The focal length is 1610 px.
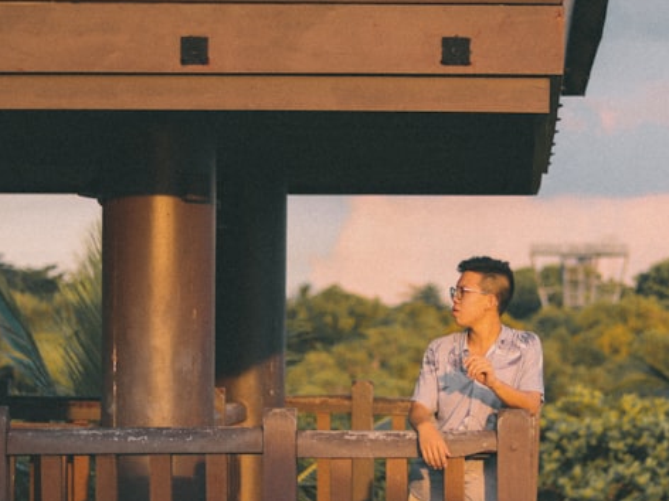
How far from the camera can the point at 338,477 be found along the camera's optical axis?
541 centimetres

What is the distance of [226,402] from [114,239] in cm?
202

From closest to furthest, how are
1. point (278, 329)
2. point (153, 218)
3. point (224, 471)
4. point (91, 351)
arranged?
point (224, 471)
point (153, 218)
point (278, 329)
point (91, 351)

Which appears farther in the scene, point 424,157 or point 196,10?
point 424,157

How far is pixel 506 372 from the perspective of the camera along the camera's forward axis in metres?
5.82

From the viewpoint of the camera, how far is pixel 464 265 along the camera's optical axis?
5864 millimetres

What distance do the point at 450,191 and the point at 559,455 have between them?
11113mm

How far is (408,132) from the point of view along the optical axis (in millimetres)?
7735

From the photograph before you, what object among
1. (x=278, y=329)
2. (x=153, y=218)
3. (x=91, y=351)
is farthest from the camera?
(x=91, y=351)

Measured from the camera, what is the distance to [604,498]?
2063cm

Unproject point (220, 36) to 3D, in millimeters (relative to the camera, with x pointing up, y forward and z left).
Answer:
(829, 6282, 439)

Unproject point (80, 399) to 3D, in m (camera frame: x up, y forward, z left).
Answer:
(-0.82, 8.98, 1.40)

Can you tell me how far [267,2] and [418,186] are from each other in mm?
4229

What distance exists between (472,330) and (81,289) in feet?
45.4

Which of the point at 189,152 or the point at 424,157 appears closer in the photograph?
the point at 189,152

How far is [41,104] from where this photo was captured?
6332 mm

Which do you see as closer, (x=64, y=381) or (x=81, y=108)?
(x=81, y=108)

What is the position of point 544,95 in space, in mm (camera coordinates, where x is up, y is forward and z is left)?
(594, 6126, -804)

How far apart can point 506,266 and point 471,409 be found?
549mm

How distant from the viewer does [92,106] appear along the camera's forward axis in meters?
6.31

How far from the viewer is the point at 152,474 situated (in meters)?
5.64

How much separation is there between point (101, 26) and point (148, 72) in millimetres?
265

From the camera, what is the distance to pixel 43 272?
6700cm
